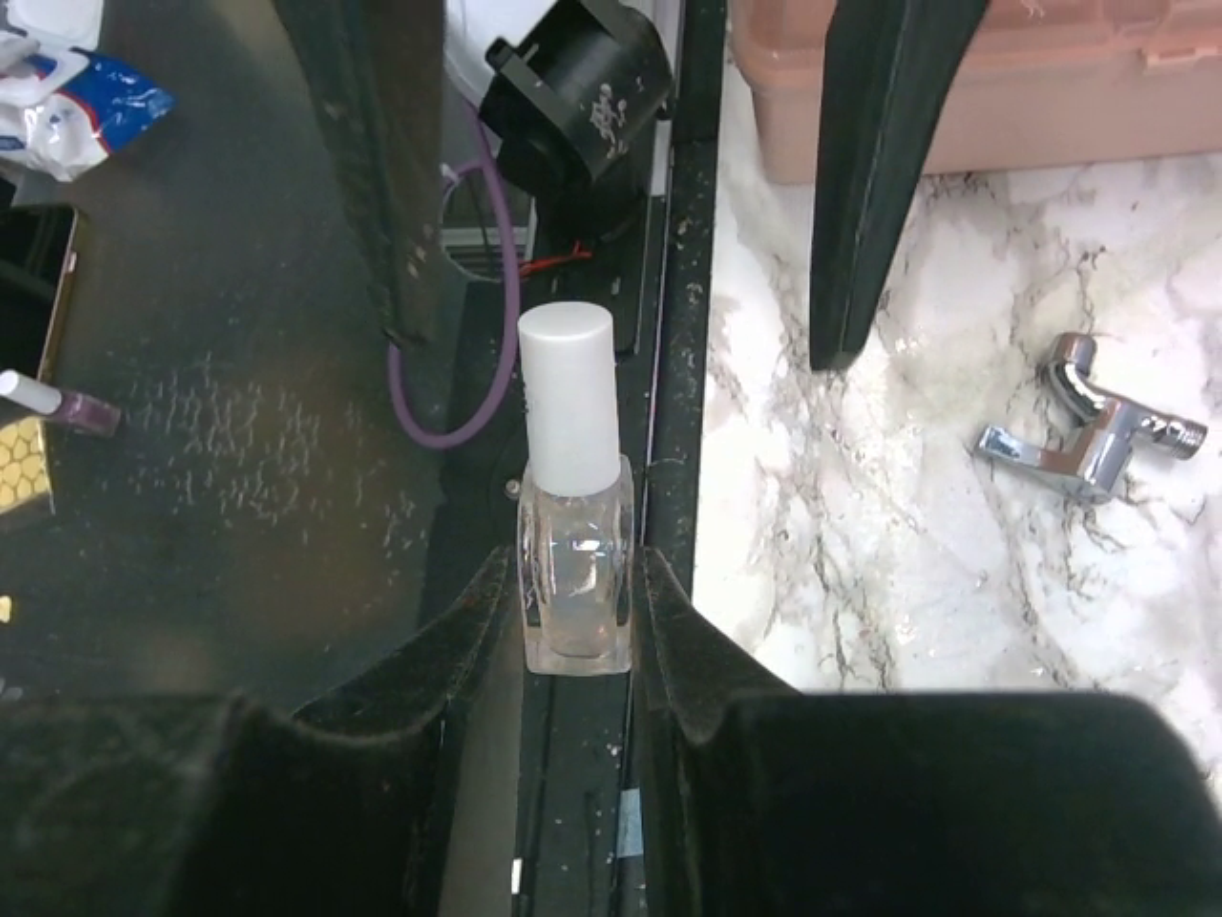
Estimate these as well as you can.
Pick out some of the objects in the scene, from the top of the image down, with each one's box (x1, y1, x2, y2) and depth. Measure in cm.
blue and white packet: [0, 50, 174, 181], 52.2 cm
black smartphone: [0, 204, 80, 378], 54.3 cm
chrome faucet: [976, 332, 1209, 504], 36.5 cm

